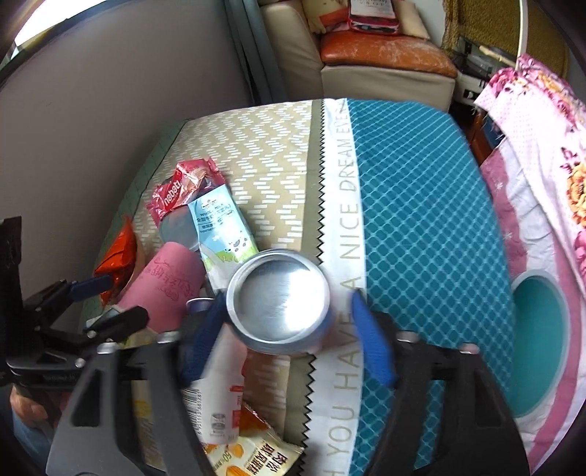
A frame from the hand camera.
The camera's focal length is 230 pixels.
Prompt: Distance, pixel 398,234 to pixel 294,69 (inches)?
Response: approximately 37.2 in

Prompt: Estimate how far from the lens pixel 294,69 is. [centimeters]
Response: approximately 79.3 cm

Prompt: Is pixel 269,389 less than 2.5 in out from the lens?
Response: no

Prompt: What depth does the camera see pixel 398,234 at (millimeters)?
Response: approximately 205 mm

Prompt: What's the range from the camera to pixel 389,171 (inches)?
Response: approximately 9.5 in

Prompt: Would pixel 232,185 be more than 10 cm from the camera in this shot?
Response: yes

